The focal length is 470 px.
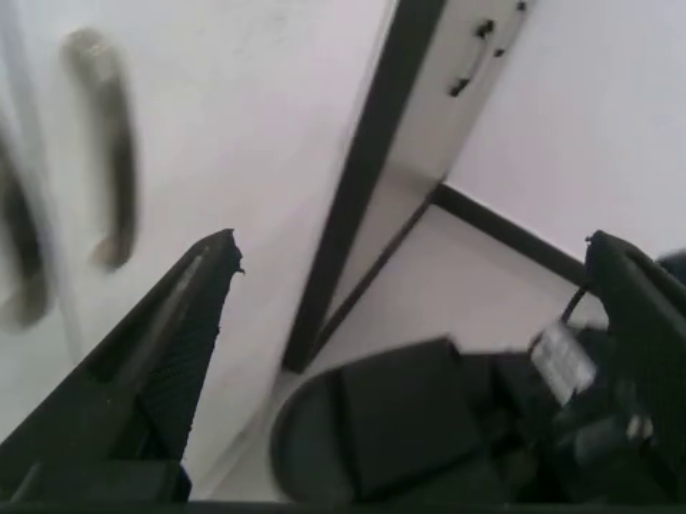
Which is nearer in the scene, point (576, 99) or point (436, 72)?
point (436, 72)

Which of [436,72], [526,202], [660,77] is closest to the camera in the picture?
[436,72]

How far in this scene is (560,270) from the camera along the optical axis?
105.4cm

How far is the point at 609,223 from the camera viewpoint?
3.069 feet

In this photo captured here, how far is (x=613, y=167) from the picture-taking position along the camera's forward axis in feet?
2.867

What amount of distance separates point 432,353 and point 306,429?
3.85 inches

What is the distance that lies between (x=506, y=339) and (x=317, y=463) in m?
0.756

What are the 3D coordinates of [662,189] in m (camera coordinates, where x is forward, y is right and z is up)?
(0.850, 0.617, 0.132)

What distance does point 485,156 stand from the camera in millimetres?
990

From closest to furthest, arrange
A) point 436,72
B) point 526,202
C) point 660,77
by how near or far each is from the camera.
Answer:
1. point 436,72
2. point 660,77
3. point 526,202

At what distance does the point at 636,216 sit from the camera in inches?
35.46

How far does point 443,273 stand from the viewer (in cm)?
102.2

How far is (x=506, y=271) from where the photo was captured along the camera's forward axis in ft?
3.514

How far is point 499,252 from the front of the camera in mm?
1105

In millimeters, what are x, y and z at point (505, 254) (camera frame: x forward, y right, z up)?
(1103, 394, 5)

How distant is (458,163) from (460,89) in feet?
1.314

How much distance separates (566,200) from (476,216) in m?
0.203

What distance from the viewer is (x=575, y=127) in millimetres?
870

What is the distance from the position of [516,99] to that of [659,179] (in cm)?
31.4

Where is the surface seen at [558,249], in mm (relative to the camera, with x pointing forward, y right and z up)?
(1024, 490, 18)

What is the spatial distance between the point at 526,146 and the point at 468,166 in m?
0.136
